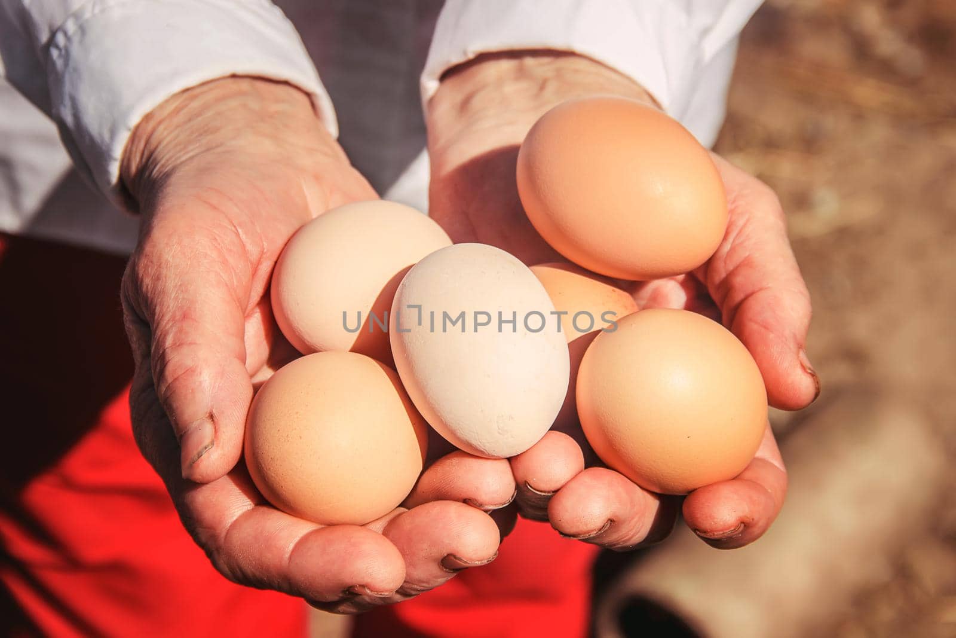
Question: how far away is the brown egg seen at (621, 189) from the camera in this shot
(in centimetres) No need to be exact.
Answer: 31

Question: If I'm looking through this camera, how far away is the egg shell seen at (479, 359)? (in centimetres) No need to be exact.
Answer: 28

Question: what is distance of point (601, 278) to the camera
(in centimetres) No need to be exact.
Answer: 33

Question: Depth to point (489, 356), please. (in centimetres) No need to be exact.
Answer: 28

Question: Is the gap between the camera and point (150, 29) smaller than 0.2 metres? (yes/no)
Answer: no

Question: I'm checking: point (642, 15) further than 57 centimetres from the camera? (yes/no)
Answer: no

